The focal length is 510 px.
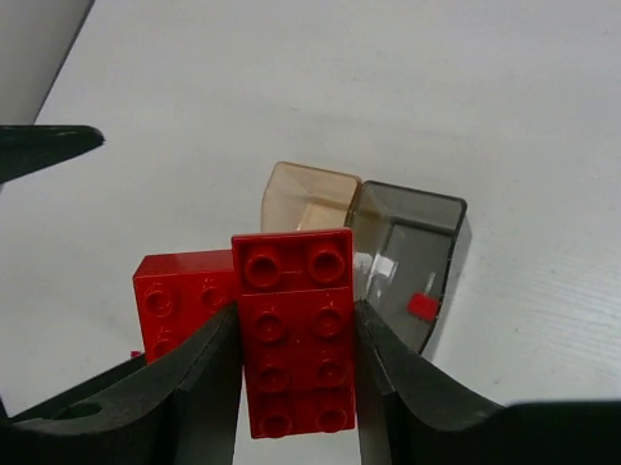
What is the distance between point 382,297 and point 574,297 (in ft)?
0.464

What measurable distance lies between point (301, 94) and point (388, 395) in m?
0.466

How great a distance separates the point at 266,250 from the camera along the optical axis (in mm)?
132

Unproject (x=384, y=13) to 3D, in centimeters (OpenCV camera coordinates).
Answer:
(7.4, -21.7, 50.4)

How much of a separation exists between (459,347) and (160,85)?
0.455 metres

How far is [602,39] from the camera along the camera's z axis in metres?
0.406

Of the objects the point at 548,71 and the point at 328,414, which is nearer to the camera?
the point at 328,414

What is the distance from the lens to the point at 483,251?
1.281 ft

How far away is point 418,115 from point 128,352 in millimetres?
359

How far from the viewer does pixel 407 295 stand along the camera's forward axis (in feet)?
1.324

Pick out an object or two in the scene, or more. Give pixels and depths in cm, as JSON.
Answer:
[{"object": "bright red lego", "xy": [293, 334], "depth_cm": 13.8}]

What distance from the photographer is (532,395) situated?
34.5cm

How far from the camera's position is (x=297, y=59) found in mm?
532

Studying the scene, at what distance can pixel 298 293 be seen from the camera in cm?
13.5

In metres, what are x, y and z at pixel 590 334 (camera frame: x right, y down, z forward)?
(0.194, 0.071, 0.342)

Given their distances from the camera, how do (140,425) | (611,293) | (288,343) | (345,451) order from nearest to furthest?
(140,425) < (288,343) < (611,293) < (345,451)

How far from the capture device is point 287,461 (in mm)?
401

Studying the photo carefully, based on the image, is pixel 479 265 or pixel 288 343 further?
pixel 479 265
